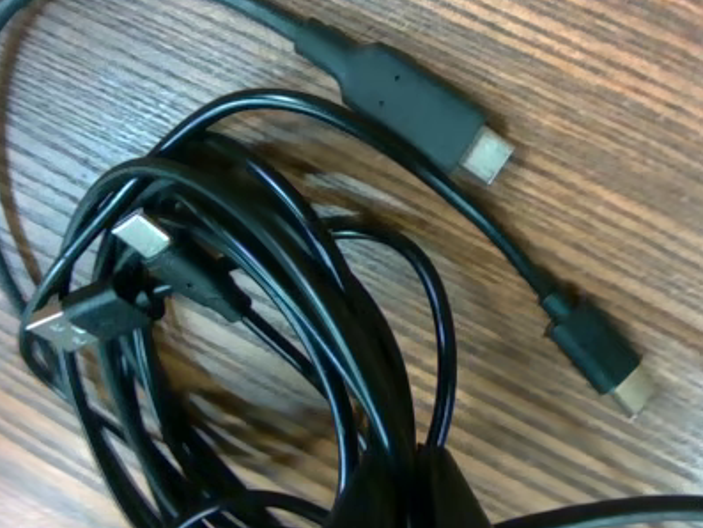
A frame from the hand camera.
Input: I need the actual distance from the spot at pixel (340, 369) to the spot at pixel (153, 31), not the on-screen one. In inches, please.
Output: 3.0
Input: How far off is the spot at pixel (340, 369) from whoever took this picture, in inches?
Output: 3.6
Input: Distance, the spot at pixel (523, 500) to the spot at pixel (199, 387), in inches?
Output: 3.4
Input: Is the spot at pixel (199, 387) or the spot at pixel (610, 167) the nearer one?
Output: spot at pixel (610, 167)
